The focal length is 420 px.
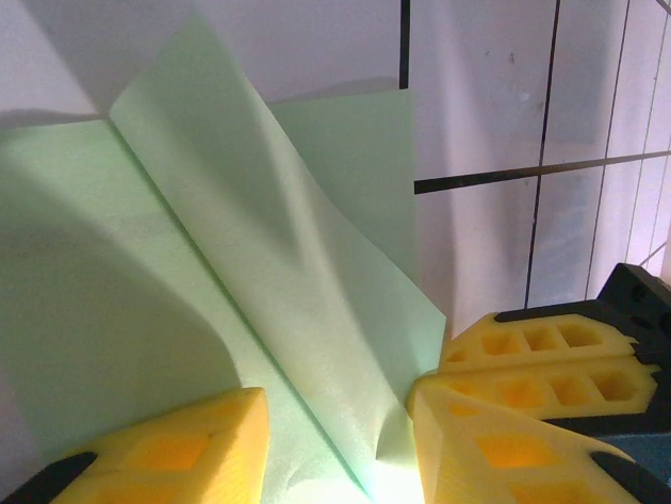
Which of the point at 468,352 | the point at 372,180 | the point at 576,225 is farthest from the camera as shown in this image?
the point at 576,225

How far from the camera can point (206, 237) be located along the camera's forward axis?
0.079m

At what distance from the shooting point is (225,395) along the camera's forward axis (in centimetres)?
8.5

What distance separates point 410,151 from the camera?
119 millimetres

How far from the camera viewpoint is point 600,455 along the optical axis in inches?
2.51

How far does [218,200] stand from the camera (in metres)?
0.079

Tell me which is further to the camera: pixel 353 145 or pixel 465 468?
pixel 353 145

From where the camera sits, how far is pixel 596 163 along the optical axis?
243 mm

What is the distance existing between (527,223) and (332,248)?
12.1 centimetres

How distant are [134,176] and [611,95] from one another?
26.7 centimetres

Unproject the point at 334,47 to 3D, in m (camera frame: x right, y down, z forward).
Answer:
(0.000, -0.046, 0.093)

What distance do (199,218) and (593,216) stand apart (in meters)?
0.256

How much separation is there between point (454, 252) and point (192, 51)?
0.104 m

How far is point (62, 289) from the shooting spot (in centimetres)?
6.4

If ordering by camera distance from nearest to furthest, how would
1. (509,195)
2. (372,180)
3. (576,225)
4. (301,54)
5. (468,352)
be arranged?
(301,54)
(372,180)
(468,352)
(509,195)
(576,225)

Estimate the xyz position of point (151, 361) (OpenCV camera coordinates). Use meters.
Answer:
(-0.034, 0.020, 0.076)

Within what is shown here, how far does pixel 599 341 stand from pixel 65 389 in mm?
136

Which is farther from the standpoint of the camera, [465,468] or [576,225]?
[576,225]

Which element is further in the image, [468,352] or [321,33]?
[468,352]

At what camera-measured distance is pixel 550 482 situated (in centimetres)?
5.9

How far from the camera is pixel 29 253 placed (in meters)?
0.060

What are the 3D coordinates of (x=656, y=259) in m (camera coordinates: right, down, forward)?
(0.345, 0.008, 0.450)

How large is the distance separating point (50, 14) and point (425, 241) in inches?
4.13
